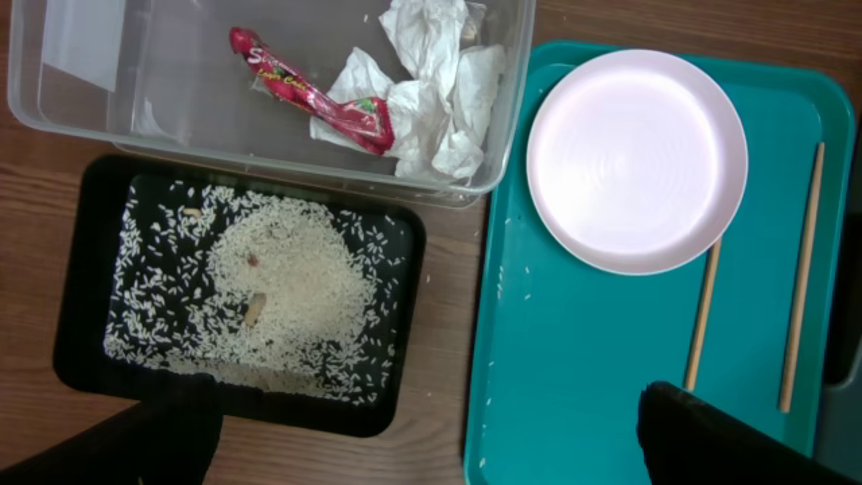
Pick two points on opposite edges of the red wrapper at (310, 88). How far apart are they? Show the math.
Actual span: about 13.4 cm
Opposite edges: (230, 42), (393, 136)
Span in pixels = sqrt((393 - 230)^2 + (136 - 42)^2) = 188 px
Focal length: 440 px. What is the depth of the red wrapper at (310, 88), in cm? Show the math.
Distance from the camera = focal length * actual span / span in pixels = 440 * 13.4 / 188 = 31.4 cm
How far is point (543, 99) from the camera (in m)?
0.380
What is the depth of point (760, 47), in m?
0.387
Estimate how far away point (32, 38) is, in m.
0.281
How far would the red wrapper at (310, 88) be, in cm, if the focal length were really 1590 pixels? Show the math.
Distance from the camera = focal length * actual span / span in pixels = 1590 * 13.4 / 188 = 113.3 cm
